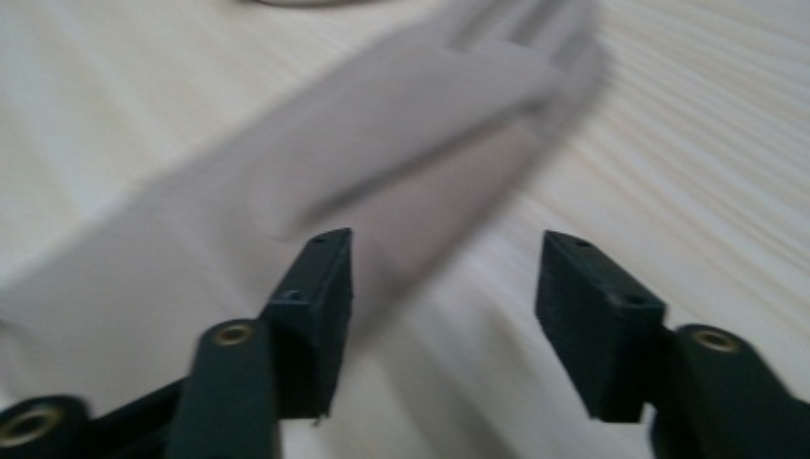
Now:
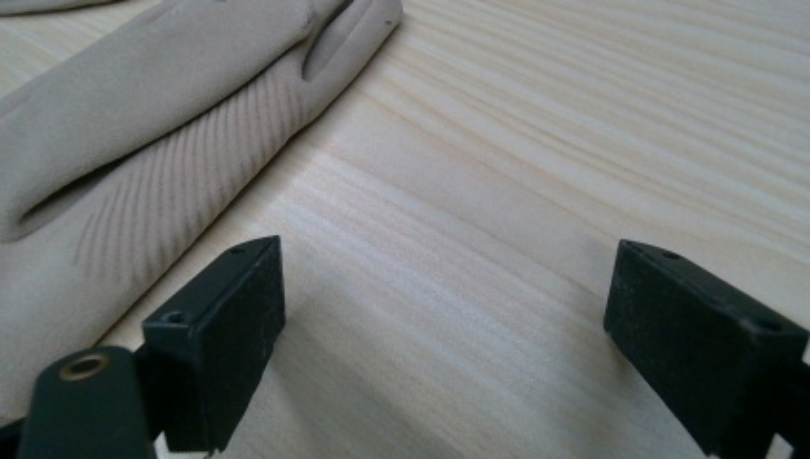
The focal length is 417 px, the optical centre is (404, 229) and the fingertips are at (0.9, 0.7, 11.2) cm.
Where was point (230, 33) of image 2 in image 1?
[475, 80]
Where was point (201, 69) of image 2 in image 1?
[449, 114]
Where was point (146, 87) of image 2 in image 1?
[403, 122]
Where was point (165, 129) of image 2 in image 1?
[415, 163]
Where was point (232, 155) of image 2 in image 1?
[464, 195]
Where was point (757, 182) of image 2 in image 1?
out of view
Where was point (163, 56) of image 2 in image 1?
[418, 96]
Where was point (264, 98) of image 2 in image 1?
[498, 146]
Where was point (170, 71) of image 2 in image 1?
[424, 112]
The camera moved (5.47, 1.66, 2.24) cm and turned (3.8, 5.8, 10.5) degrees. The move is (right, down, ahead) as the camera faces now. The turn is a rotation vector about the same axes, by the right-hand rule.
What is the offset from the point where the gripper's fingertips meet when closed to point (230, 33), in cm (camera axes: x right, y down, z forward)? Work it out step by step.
Match in image 1: (475, 80)
Lens distortion: small
Without the rotation = (475, 80) rotated by (-3.8, -5.8, -10.5) degrees = (406, 105)
Disparity in x = 406 - 230 = 176 px
Pixels from centre = 406 - 404 = 2 px
Depth = (focal length · move right - pixels from centre · move ahead) / disparity = (417 · 5.47 - 2 · 2.24) / 176 = (2280.99 - 4.48) / 176 = 2276.51 / 176 = 12.9 cm
Right of the camera = (x - centre x) · depth / focal length = (230 - 404) · 12.9 / 417 = -5.4 cm
Down from the camera = (y - centre y) · depth / focal length = (33 - 229) · 12.9 / 417 = -6.1 cm
Offset = (right, down, depth) - fingertips = (-5.4, -6.1, 12.9) - (0.9, 0.7, 11.2) = (-6.3, -6.8, 1.7) cm
Is that point where the fingertips would close? no
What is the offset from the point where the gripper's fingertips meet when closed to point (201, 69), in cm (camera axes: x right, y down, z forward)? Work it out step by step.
Match in image 1: (449, 114)
Lens distortion: small
Without the rotation = (449, 114) rotated by (-3.8, -5.8, -10.5) degrees = (388, 141)
Disparity in x = 388 - 201 = 187 px
Pixels from centre = 388 - 404 = -16 px
Depth = (focal length · move right - pixels from centre · move ahead) / disparity = (417 · 5.47 - (-16) · 2.24) / 187 = (2280.99 - (-35.84)) / 187 = 2316.83 / 187 = 12.4 cm
Right of the camera = (x - centre x) · depth / focal length = (201 - 404) · 12.4 / 417 = -6.0 cm
Down from the camera = (y - centre y) · depth / focal length = (69 - 229) · 12.4 / 417 = -4.8 cm
Offset = (right, down, depth) - fingertips = (-6.0, -4.8, 12.4) - (0.9, 0.7, 11.2) = (-6.9, -5.5, 1.2) cm
Is that point where the fingertips would close? no
